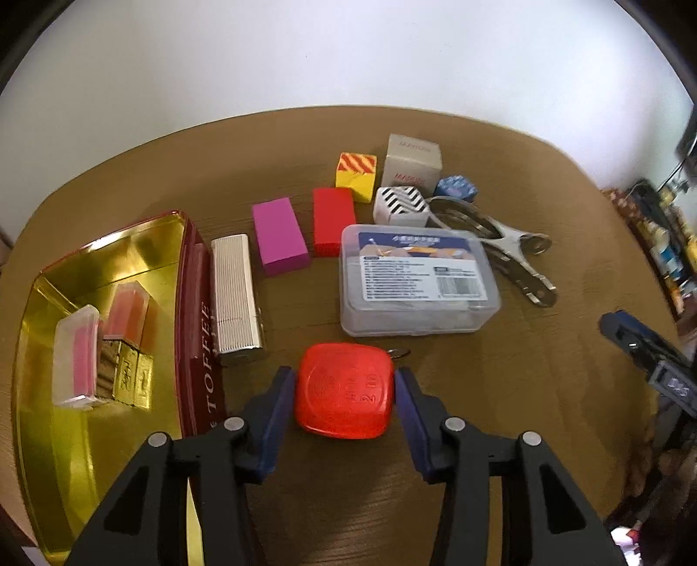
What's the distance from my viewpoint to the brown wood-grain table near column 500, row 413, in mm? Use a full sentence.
From the viewpoint of this photo, the brown wood-grain table near column 500, row 413 is 130 mm away.
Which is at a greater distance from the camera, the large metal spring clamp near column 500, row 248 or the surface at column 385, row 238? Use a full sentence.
In terms of distance to the camera, between the large metal spring clamp near column 500, row 248 and the surface at column 385, row 238 the larger belongs to the large metal spring clamp near column 500, row 248.
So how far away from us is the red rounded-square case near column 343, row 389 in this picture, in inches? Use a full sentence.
Relative to the camera, the red rounded-square case near column 343, row 389 sits at a depth of 4.6 in.
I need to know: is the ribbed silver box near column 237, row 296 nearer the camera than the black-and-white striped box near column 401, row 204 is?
Yes.
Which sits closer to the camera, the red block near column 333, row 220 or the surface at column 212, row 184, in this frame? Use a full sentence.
Out of the red block near column 333, row 220 and the surface at column 212, row 184, closest to the camera is the red block near column 333, row 220.
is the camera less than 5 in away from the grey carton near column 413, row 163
No.
